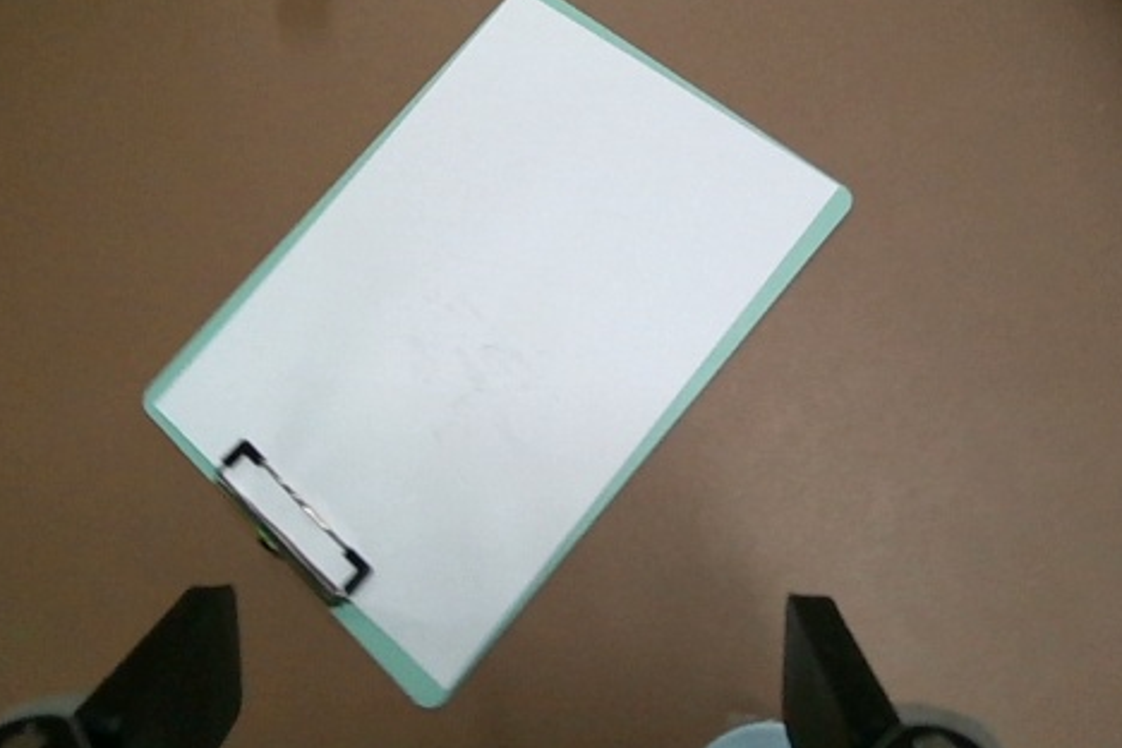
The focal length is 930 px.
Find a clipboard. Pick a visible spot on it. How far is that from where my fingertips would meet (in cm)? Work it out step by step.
Where the fingertips would meet: pixel (520, 615), depth ≈ 16.4 cm
Clipboard: pixel (461, 356), depth ≈ 45.6 cm
Forward = object depth − fingertip depth = 45.6 − 16.4 = 29.2 cm
Right of the fingertips ≈ -4.8 cm
Down from the fingertips ≈ -2.1 cm
Distance = √(forward² + right² + down²) = √(29.2² + (-4.8)² + (-2.1)²) = 29.7 cm
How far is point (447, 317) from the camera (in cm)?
46.4
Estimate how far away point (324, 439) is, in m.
0.455
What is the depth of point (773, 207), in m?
0.452
